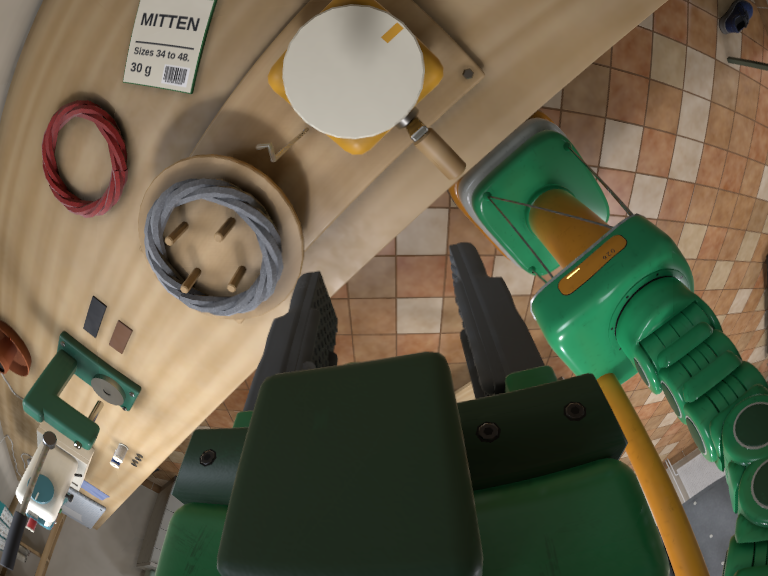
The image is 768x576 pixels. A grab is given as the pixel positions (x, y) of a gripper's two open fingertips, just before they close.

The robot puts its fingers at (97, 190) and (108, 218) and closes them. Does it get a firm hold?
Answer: Yes

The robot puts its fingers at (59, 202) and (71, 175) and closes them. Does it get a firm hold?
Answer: Yes

